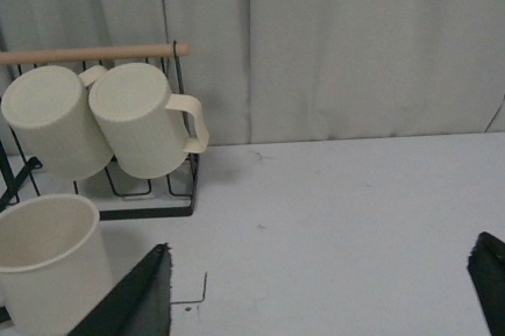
Along its own axes, the gripper should go toward the cup at pixel column 42, row 249 by 0.216 m left and 0.232 m down.
The depth at the cup at pixel column 42, row 249 is 0.431 m.
